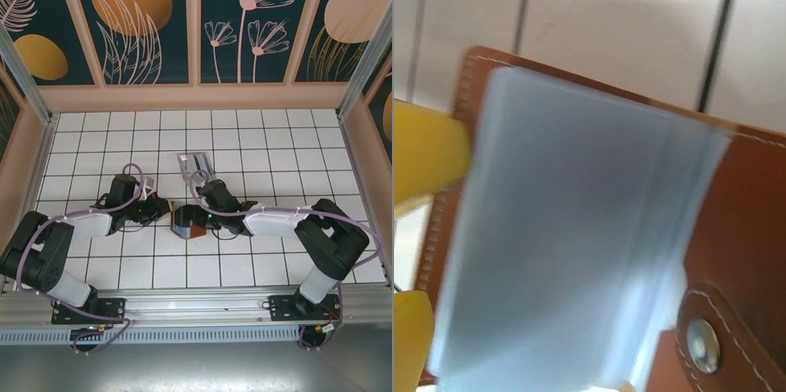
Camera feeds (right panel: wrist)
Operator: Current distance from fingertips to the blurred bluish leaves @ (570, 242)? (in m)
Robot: 0.024 m.
